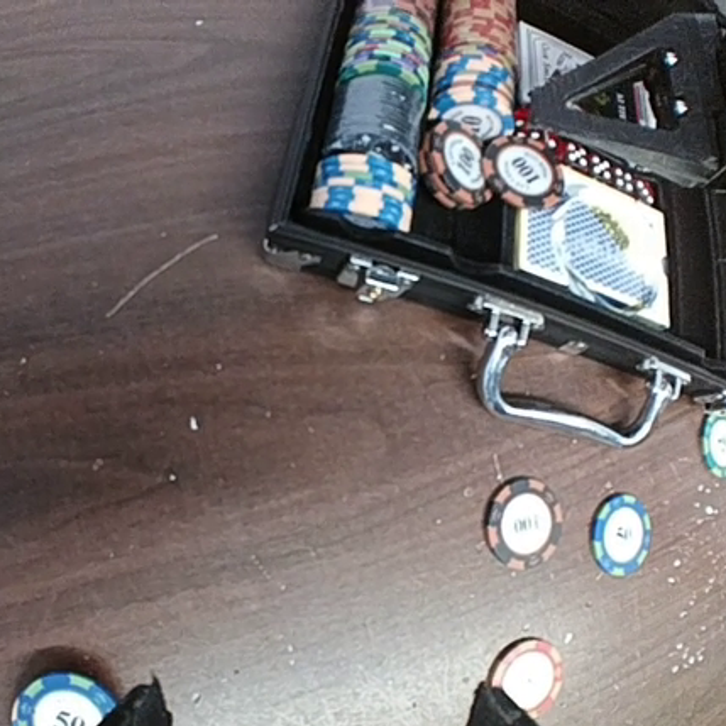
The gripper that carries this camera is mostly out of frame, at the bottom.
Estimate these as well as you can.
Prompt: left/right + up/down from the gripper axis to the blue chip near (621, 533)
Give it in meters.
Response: Move 0.15 m right and 0.06 m down.

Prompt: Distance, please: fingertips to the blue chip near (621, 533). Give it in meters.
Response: My estimate: 0.22 m.

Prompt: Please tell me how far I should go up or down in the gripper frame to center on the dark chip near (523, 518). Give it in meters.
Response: Go 0.05 m down.

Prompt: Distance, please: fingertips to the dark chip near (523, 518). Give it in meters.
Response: My estimate: 0.17 m.

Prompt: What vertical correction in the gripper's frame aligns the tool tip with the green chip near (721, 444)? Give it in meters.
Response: The gripper should go 0.04 m down.

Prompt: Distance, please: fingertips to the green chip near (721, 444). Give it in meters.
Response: My estimate: 0.30 m.

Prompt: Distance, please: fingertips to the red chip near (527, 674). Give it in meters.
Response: My estimate: 0.18 m.

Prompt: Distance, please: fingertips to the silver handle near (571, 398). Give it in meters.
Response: My estimate: 0.21 m.

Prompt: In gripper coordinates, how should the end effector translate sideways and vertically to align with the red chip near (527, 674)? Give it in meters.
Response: Move the gripper 0.10 m right and 0.11 m down.

